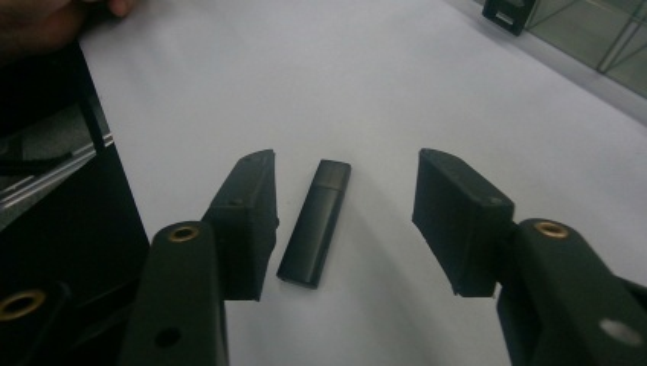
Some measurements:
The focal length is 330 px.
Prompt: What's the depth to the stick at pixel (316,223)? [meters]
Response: 0.148 m

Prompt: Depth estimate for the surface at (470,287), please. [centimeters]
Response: 8.0 cm

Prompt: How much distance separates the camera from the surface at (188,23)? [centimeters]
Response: 25.6 cm

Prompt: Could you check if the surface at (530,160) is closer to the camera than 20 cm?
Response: yes

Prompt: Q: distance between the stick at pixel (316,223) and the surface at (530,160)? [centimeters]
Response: 10.5 cm

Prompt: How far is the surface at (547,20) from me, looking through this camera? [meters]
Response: 0.179 m

